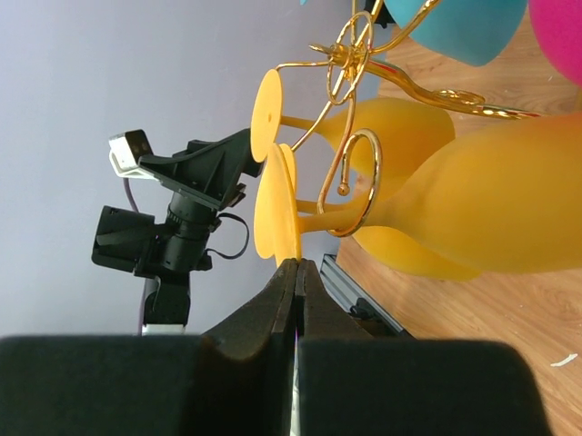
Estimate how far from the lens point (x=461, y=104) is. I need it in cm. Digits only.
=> 28
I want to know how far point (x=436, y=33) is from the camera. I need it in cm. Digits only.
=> 31
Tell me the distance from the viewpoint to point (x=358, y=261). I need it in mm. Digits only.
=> 821
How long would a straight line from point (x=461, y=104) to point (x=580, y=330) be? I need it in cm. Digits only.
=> 28
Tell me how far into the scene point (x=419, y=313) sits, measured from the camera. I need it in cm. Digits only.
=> 62
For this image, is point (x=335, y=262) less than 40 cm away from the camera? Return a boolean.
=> False
